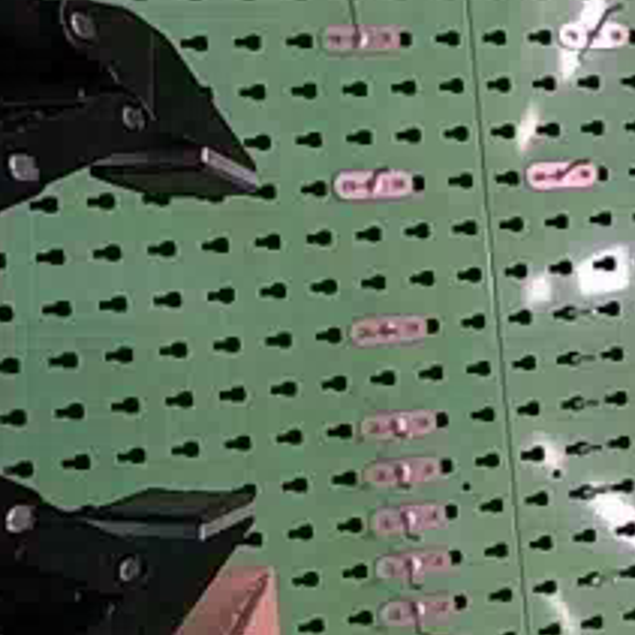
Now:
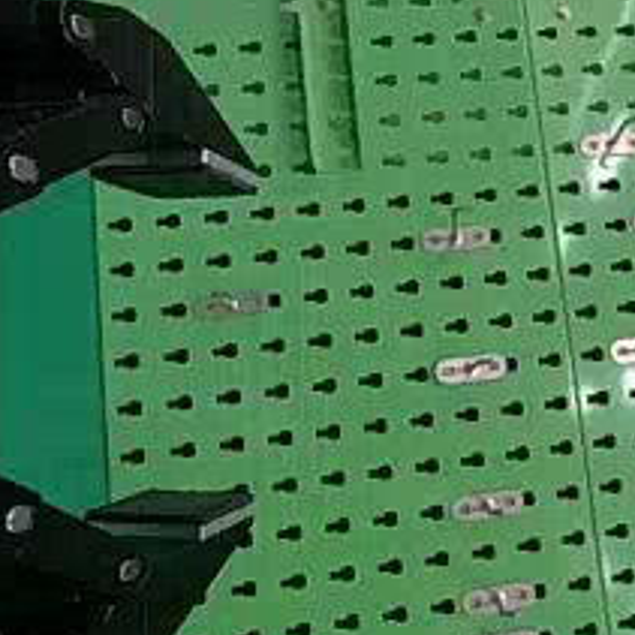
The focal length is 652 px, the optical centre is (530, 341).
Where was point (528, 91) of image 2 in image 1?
out of view
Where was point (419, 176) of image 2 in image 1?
out of view
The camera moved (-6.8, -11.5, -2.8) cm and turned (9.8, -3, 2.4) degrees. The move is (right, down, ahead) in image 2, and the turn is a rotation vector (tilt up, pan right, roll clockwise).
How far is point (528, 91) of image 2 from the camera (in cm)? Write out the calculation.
Same point in image 1: out of view, so can't triangulate
Depth by eye ~ 76.6 cm
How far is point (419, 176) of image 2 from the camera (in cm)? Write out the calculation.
Same point in image 1: out of view, so can't triangulate
Depth by eye ~ 73.9 cm
